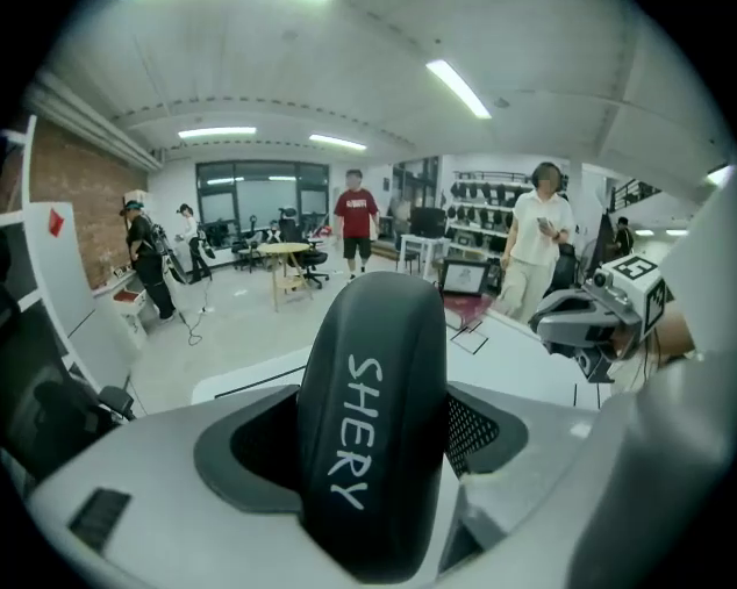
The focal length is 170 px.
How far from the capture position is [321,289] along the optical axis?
2.540 m

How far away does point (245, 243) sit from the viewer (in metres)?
3.296

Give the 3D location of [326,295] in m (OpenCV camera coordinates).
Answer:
(-0.586, 0.016, 2.377)

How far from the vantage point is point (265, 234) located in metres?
3.332

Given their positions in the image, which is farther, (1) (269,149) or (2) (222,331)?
(1) (269,149)

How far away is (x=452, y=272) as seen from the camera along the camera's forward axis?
0.485m

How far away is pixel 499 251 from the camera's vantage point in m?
2.465

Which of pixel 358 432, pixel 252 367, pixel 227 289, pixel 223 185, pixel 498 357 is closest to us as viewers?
pixel 358 432

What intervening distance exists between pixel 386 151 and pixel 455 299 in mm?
4763

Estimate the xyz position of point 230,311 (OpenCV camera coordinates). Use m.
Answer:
(-1.706, 0.216, 1.841)

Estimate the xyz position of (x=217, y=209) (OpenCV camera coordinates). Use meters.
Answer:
(-3.578, -2.026, 3.163)

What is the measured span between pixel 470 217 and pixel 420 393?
11.293 feet

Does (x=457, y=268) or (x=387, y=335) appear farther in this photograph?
(x=457, y=268)

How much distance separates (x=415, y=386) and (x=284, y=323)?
6.318 ft

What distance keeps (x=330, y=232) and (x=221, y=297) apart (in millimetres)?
3649

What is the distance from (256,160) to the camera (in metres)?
3.245

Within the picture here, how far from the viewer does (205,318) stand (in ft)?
5.415

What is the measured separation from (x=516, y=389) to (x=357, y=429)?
0.370 metres

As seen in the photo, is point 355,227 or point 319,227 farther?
point 319,227

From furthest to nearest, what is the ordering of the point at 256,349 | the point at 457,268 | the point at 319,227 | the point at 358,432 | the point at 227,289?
1. the point at 319,227
2. the point at 227,289
3. the point at 256,349
4. the point at 457,268
5. the point at 358,432

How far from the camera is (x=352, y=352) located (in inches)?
3.04

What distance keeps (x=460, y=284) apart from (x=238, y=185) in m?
5.105

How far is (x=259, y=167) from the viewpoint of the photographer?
3370 mm
